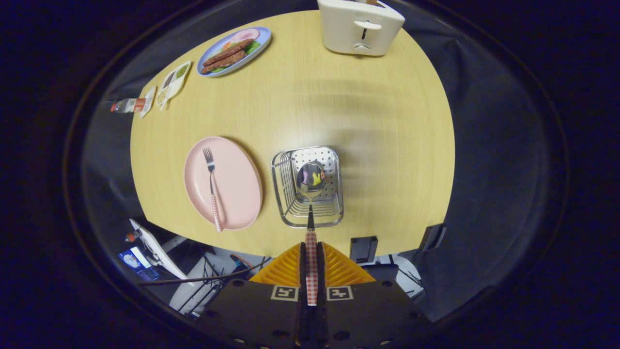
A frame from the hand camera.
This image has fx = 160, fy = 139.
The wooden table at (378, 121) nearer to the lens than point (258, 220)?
Yes
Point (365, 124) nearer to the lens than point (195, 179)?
Yes
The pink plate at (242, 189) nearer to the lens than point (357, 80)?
No
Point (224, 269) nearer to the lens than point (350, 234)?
No
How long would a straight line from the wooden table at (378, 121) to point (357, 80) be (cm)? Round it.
10 centimeters
